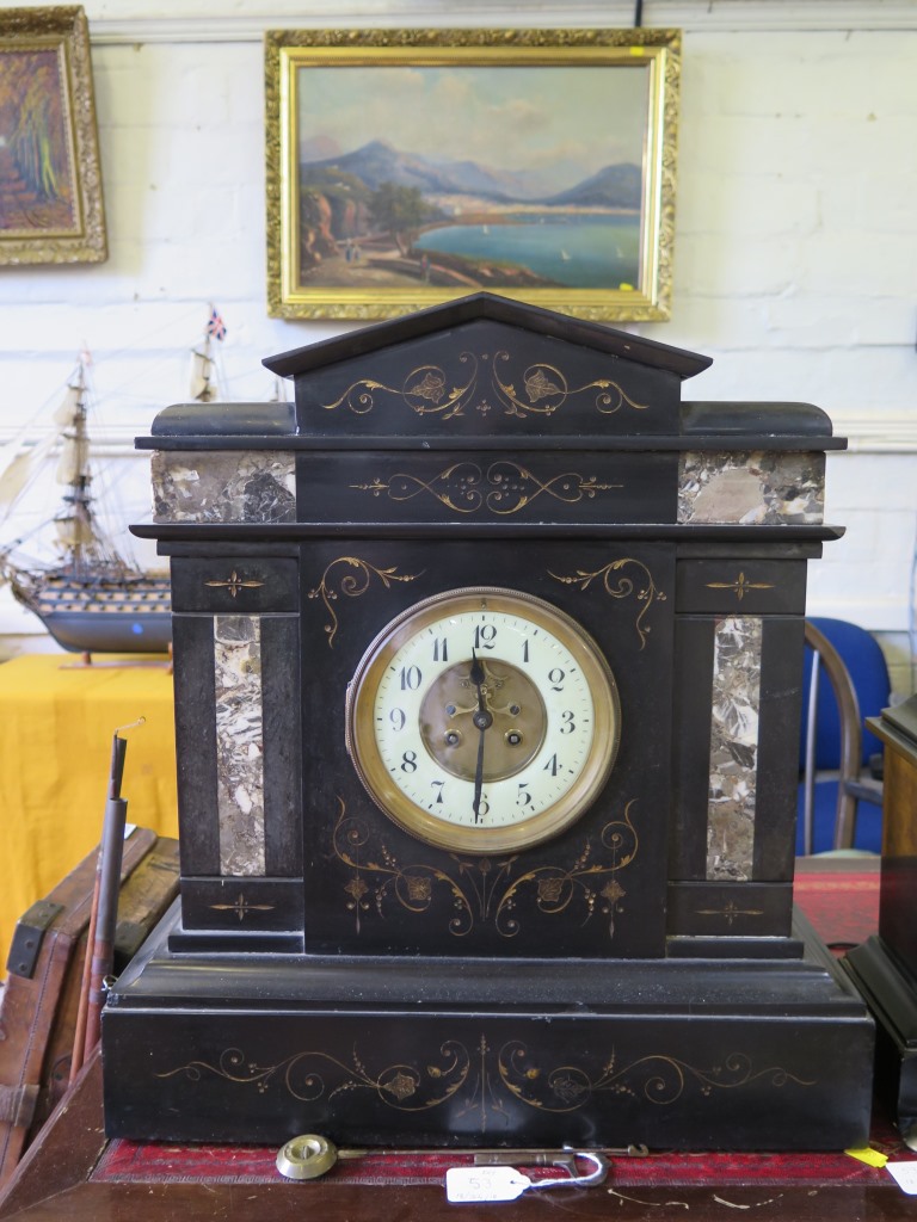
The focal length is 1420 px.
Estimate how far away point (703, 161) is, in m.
1.769
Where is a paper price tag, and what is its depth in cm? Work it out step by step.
Location: (486, 1183)
Endpoints: (447, 1184), (530, 1183)
Span in pixels = sqrt((530 - 447)^2 + (1184 - 1183)^2) = 83 px
Actual span ≈ 4.5 cm
Depth = focal length * actual span / span in pixels = 1420 * 4.5 / 83 = 77.0 cm
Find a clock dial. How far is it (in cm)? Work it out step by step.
Location: (481, 721)
Endpoints: (348, 714), (619, 726)
Span in pixels = sqrt((619 - 348)^2 + (726 - 714)^2) = 271 px
Actual span ≈ 15.7 cm
Depth = focal length * actual span / span in pixels = 1420 * 15.7 / 271 = 82.3 cm
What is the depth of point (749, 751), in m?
0.829
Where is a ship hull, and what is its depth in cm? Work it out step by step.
Location: (100, 612)
Endpoints: (14, 596), (171, 624)
Span in pixels = sqrt((171 - 14)^2 + (624 - 596)^2) = 159 px
Actual span ≈ 19.2 cm
Depth = focal length * actual span / span in pixels = 1420 * 19.2 / 159 = 171.5 cm
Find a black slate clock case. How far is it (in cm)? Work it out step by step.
Location: (567, 918)
Endpoints: (481, 295), (488, 1143)
Span in pixels = sqrt((488 - 481)^2 + (1143 - 295)^2) = 848 px
Actual span ≈ 48.6 cm
Depth = focal length * actual span / span in pixels = 1420 * 48.6 / 848 = 81.4 cm
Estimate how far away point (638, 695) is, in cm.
82.2
